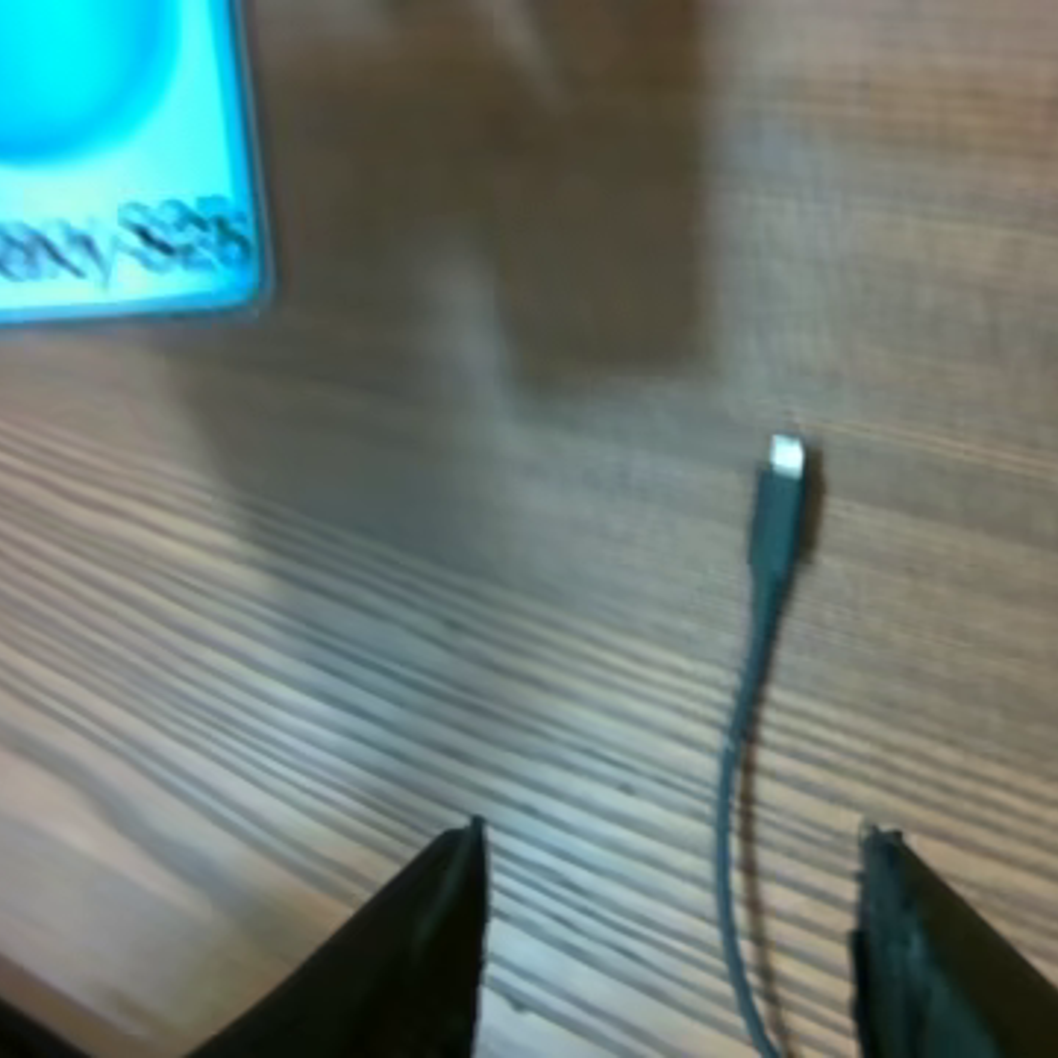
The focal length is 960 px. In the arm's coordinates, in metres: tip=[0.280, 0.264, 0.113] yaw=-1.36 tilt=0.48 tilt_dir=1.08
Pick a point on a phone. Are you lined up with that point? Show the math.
Phone: pixel (24, 136)
Where the gripper would land: (887, 614)
Error right in the picture ≈ -0.120 m
Error up in the picture ≈ 0.089 m
Picture right, in the arm's axes = (cos(yaw), sin(yaw)) = (cos(-1.36), sin(-1.36)) = (0.209, -0.978)
Picture up, in the arm's axes = (-sin(yaw), cos(yaw)) = (0.978, 0.209)
Move = error right × picture right + error up × picture up = -0.120 × (0.209, -0.978) + 0.089 × (0.978, 0.209) = (0.062, 0.136) m
Target = tip + move = (0.280, 0.264) + (0.062, 0.136) = (0.342, 0.400) m
Distance to move = √(0.062² + 0.136²) = 0.149 m
Lined up (within 0.02 m)? 0.149 ≥ 0.02, so no
